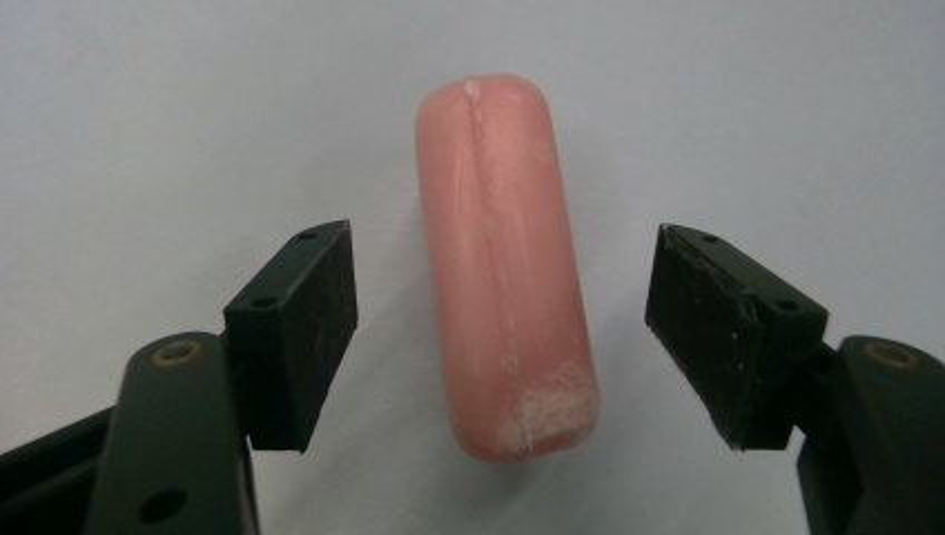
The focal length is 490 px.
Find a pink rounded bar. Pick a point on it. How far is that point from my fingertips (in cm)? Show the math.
Where the fingertips would meet: pixel (494, 246), depth ≈ 10.8 cm
Pink rounded bar: pixel (522, 395), depth ≈ 9.0 cm
Forward = object depth - fingertip depth = 9.0 - 10.8 = -1.8 cm
Right of the fingertips ≈ 0.5 cm
Down from the fingertips ≈ 2.8 cm
Straight-line distance = √(forward² + right² + down²) = √((-1.8)² + 0.5² + 2.8²) = 3.4 cm
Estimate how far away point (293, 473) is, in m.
0.14
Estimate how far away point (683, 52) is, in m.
0.16
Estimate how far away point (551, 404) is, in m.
0.09
